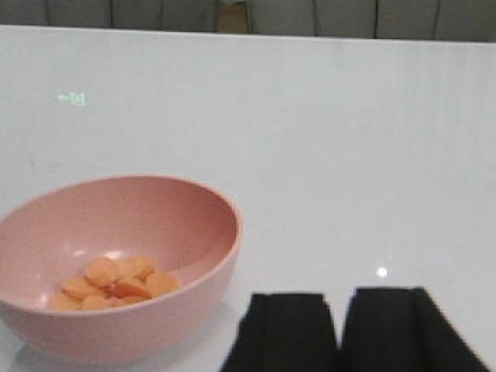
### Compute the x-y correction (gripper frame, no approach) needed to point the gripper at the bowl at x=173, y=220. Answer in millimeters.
left 96 millimeters, down 114 millimeters

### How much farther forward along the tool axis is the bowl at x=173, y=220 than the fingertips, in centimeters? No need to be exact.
28 centimeters

